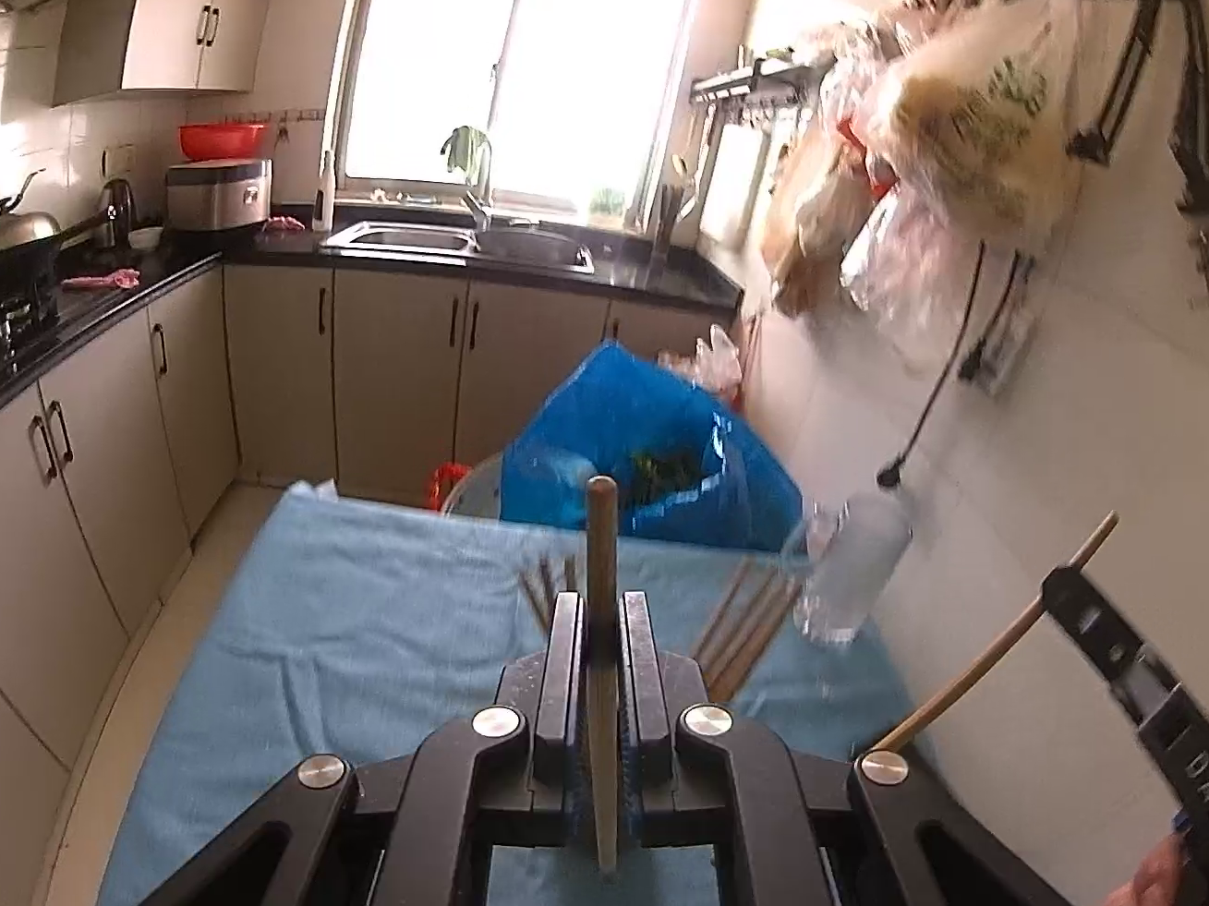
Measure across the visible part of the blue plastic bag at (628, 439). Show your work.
True size ≈ 38.6 cm
Endpoints: (527, 427), (774, 458)
Size in pixels = √((774 − 527)² + (458 − 427)²) = 249 px
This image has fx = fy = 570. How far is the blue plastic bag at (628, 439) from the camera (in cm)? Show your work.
Distance = focal length × true size ÷ size in pixels = 570 × 38.6 ÷ 249 = 88.4 cm
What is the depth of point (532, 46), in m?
1.552
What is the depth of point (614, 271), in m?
1.541
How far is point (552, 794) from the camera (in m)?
0.067
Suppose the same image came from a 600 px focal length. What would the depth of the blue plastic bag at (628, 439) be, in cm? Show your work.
Distance = focal length × true size ÷ size in pixels = 600 × 38.6 ÷ 249 = 93.0 cm
